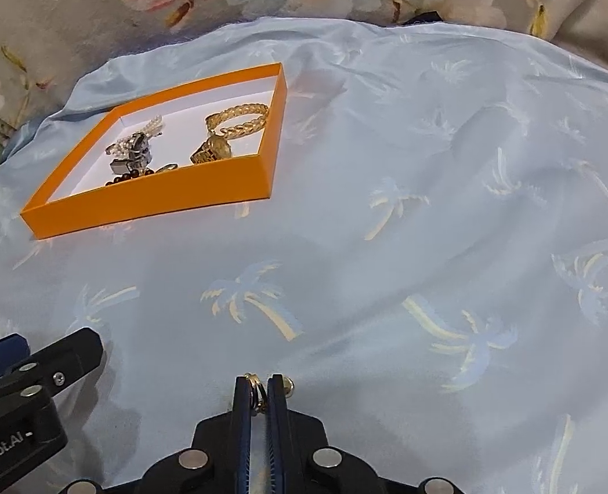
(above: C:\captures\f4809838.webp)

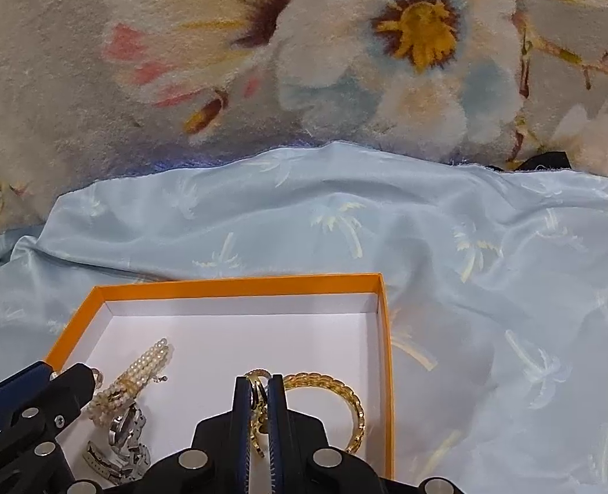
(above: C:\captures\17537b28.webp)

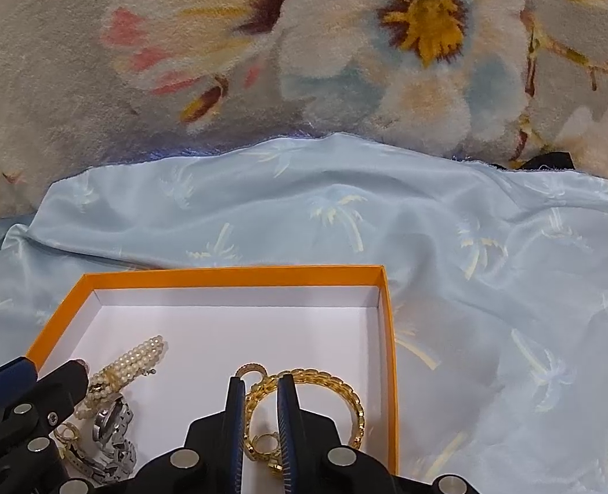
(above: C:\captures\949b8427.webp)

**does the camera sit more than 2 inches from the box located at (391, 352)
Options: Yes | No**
Yes

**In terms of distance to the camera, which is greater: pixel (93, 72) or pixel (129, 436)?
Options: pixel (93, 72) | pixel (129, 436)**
pixel (93, 72)

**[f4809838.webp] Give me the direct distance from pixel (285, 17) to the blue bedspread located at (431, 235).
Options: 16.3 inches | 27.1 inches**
16.3 inches

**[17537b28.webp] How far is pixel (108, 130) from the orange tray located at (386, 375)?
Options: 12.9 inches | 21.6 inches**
12.9 inches

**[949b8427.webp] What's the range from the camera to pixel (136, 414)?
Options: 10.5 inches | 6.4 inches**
6.4 inches

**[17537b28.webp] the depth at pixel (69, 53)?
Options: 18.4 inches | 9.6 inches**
9.6 inches

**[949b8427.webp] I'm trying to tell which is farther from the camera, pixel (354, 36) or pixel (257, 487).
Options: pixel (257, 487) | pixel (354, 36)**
pixel (354, 36)

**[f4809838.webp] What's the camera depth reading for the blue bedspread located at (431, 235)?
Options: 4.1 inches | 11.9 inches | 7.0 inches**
7.0 inches

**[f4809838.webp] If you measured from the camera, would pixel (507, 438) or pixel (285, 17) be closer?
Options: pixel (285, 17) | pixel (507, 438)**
pixel (507, 438)

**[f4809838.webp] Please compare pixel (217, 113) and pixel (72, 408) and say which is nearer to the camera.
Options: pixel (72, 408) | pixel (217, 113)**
pixel (72, 408)

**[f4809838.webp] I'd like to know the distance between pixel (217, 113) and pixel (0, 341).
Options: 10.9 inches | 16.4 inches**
10.9 inches

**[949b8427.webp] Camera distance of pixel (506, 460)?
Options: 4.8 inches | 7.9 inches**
4.8 inches

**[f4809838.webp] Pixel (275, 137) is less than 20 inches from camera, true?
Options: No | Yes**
Yes

